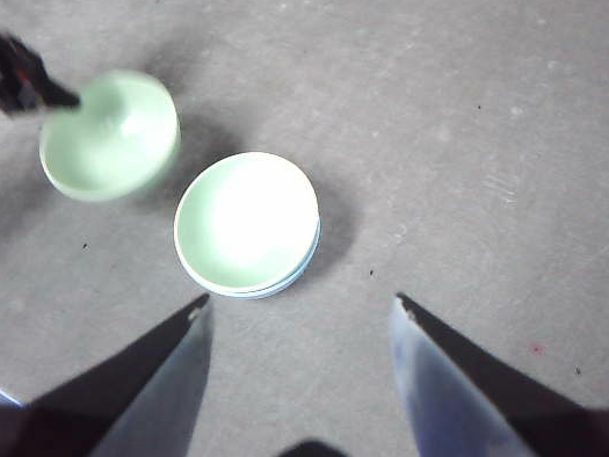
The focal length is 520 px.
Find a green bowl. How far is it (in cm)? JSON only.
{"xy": [110, 146], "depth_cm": 56.0}
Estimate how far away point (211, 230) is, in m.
0.527
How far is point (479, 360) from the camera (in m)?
0.096
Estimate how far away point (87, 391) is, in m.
0.083
